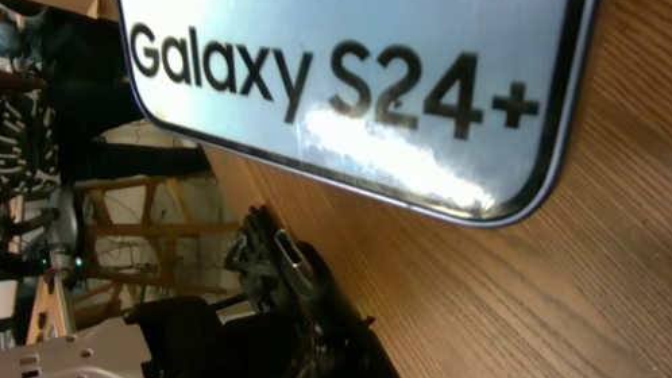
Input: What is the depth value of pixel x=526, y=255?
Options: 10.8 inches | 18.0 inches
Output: 10.8 inches
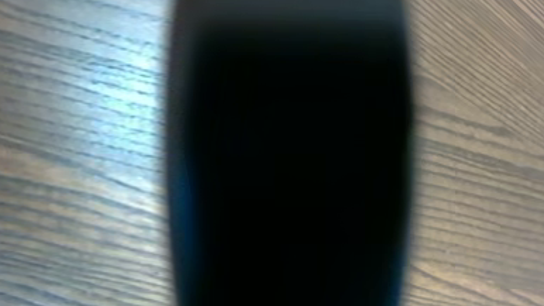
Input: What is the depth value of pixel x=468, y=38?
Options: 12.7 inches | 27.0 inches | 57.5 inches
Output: 12.7 inches
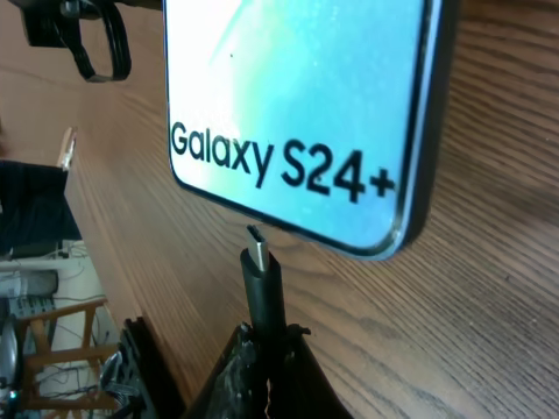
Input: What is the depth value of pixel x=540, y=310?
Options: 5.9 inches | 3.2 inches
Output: 5.9 inches
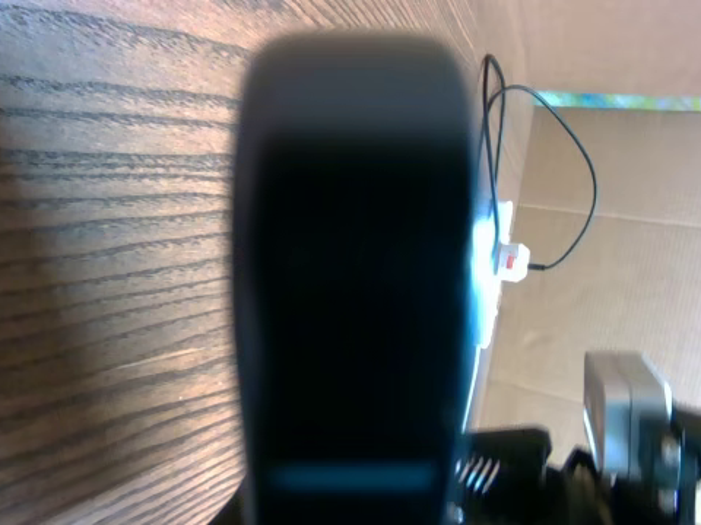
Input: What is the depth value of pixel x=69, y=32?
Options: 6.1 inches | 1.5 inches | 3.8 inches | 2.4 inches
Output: 3.8 inches
